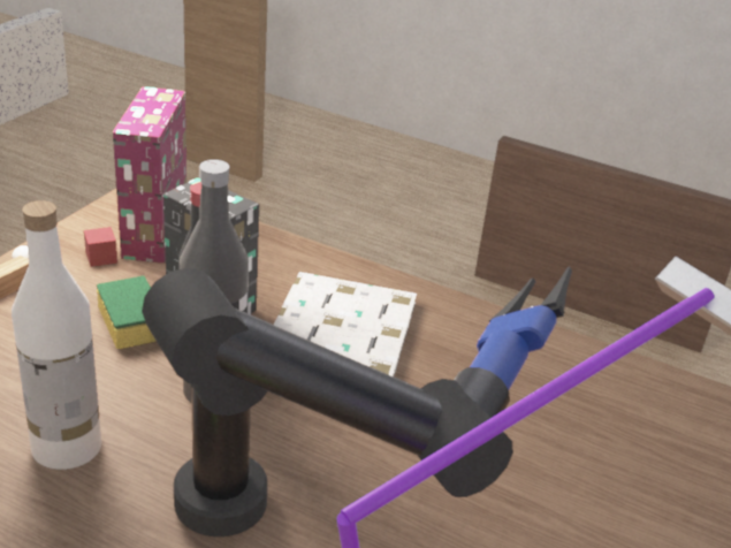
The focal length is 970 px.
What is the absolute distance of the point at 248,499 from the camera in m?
0.986

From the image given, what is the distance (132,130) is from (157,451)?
0.455 meters

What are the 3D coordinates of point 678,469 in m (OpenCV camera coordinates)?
(0.363, 0.226, 1.131)

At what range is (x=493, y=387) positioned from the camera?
35.90 inches

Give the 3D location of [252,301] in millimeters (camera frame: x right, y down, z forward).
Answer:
(-151, 36, 1305)

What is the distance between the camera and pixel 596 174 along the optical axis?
285.7 cm

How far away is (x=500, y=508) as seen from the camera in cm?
105.4

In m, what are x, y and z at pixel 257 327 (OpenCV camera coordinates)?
(-0.096, 0.048, 0.867)

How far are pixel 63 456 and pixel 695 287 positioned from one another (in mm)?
666

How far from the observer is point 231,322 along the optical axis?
0.848 meters

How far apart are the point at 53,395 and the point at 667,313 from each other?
60.7 cm

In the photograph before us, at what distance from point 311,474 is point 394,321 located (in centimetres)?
29.7

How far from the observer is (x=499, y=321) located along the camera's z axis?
3.364ft

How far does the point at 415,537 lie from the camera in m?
1.009

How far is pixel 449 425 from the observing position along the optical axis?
2.814ft

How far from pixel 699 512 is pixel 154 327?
0.631m

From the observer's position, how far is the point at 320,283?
4.475 feet

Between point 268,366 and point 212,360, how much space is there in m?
0.051
